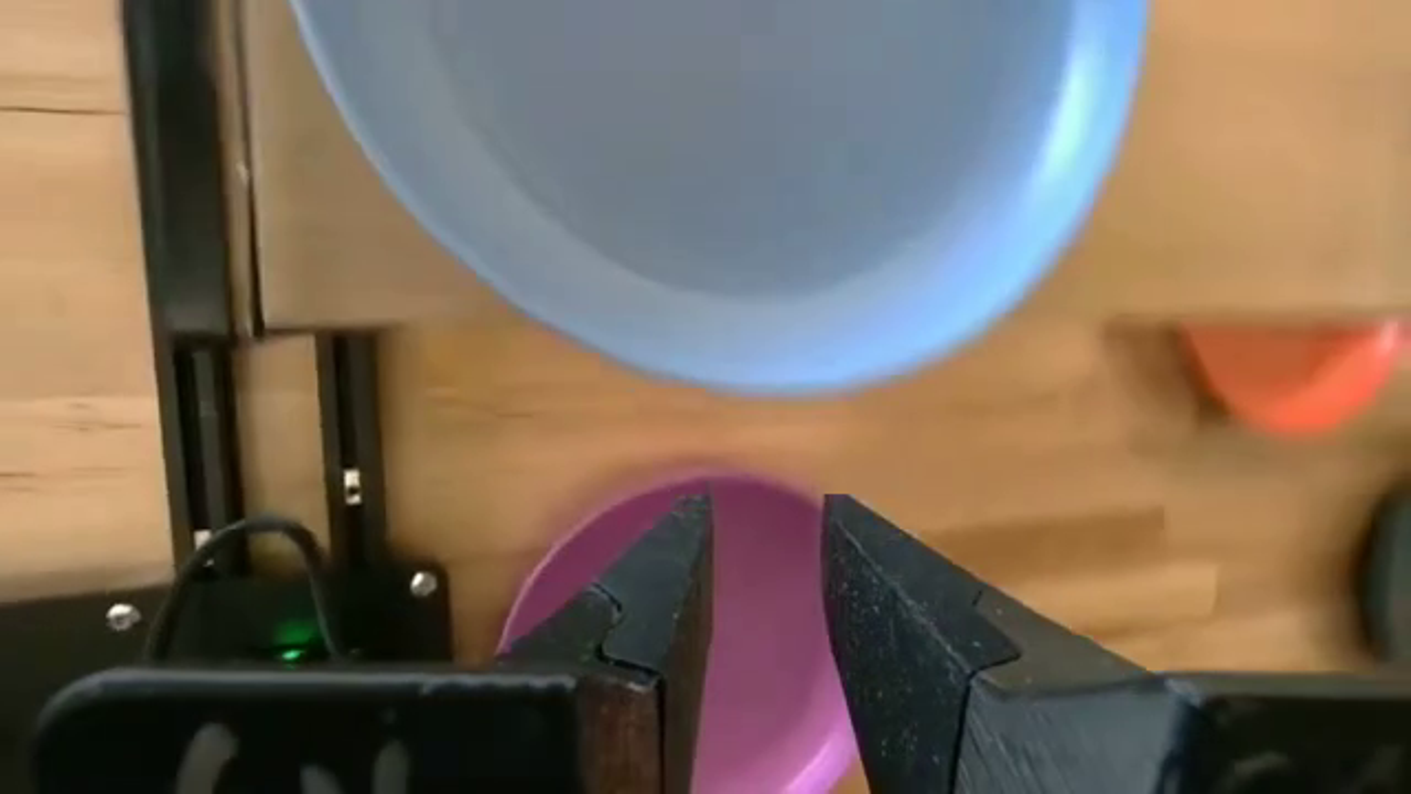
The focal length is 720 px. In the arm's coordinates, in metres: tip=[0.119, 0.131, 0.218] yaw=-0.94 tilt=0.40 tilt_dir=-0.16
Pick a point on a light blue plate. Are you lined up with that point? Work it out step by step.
Light blue plate: pixel (706, 155)
Where the gripper would land: (588, 411)
Gap right in the picture: about 0.014 m
Gap up in the picture: about 0.079 m
Picture right, in the arm's axes = (cos(yaw), sin(yaw)) = (cos(-0.94), sin(-0.94)) = (0.590, -0.808)
Picture up, in the arm's axes = (-sin(yaw), cos(yaw)) = (0.808, 0.590)
Move = gap right * picture right + gap up * picture up = 0.014 * (0.590, -0.808) + 0.079 * (0.808, 0.590) = (0.072, 0.035) m
Target = tip + move = (0.119, 0.131) + (0.072, 0.035) = (0.191, 0.166) m
Length of the move = sqrt(0.072^2 + 0.035^2) = 0.080 m
Lined up (within 0.02 m)? 0.080 >= 0.02, so no
